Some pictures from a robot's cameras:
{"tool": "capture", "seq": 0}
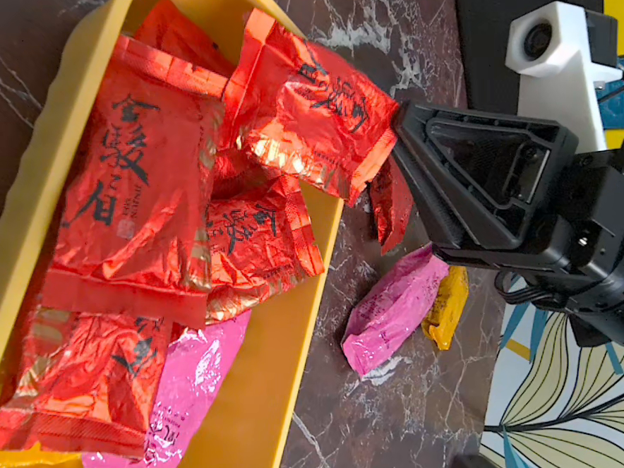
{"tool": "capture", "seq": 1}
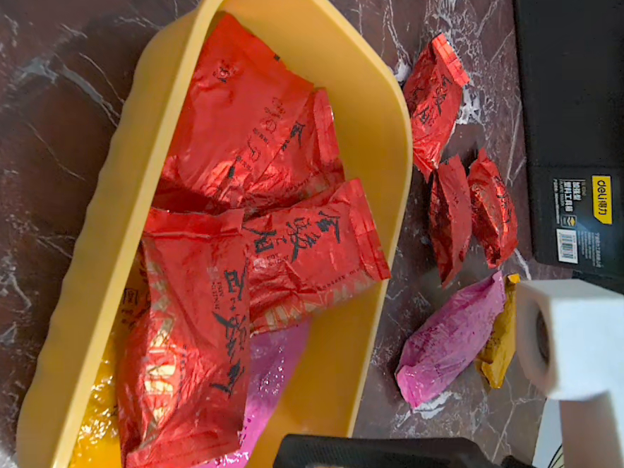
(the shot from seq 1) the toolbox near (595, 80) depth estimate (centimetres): 54
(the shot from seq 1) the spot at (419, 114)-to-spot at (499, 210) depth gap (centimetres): 12
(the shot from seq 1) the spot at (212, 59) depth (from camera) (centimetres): 20
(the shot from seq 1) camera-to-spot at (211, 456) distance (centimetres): 19
